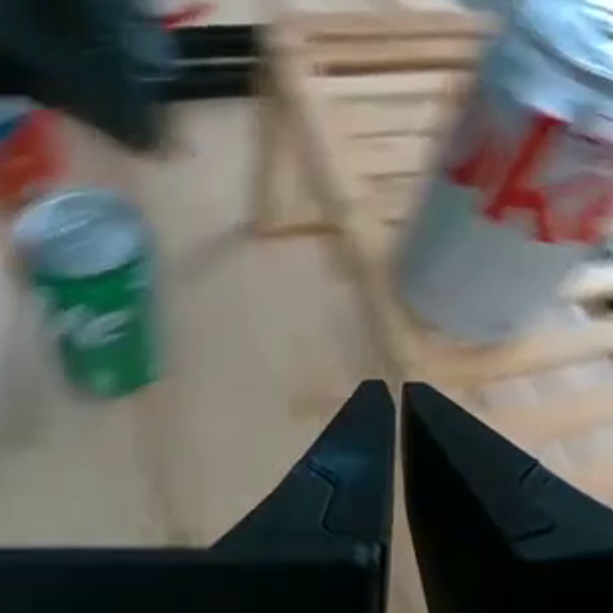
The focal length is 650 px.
(1) How far away from the viewer does the green can seen at [78, 230] sit?
Solution: Roughly 30.1 cm from the viewpoint.
(2) For the green can seen at [78, 230], is its width over 11 cm?
Solution: nope
